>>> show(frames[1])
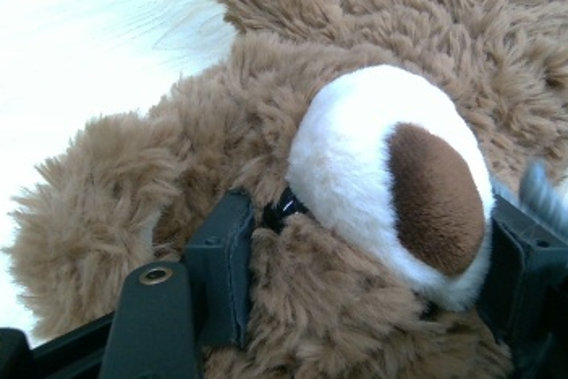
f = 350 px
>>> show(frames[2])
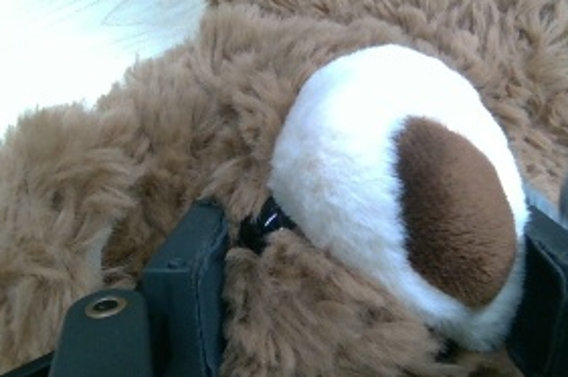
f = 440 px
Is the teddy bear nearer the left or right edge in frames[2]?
Right

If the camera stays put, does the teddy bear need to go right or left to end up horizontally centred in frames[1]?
Left

